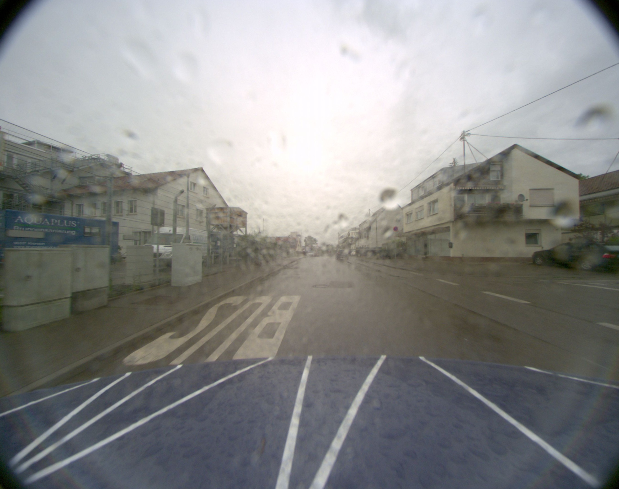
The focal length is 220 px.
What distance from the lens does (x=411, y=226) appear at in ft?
87.3

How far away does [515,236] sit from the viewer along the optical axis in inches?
716

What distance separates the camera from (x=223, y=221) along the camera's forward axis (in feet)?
63.1

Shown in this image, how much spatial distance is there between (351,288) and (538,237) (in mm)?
20114

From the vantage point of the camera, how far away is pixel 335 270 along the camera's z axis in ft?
51.1

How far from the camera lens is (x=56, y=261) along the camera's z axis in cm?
417

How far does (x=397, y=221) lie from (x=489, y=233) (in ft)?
98.4

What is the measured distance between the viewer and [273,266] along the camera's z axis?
18.1 meters

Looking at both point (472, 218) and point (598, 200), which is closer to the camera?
point (472, 218)

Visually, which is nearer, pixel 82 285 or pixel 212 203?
pixel 82 285

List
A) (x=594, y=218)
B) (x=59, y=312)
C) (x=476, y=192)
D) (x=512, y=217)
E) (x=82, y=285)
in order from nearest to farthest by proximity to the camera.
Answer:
(x=59, y=312) < (x=82, y=285) < (x=512, y=217) < (x=476, y=192) < (x=594, y=218)

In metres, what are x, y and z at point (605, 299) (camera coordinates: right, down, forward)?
(9.42, 1.67, 6.95)

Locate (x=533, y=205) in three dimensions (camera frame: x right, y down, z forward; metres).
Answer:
(17.66, -3.31, 17.24)

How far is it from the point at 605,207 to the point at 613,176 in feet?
15.0

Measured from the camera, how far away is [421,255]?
2464cm

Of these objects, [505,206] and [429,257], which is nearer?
[505,206]

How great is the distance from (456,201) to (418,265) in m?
9.40

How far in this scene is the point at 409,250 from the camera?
2835cm

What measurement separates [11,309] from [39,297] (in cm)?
35

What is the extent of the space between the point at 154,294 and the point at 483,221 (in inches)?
865

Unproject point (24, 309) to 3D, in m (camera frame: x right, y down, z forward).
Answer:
(-4.90, 1.06, 3.71)

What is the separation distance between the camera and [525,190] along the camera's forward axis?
17.2 meters

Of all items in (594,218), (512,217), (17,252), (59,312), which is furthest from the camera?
(594,218)
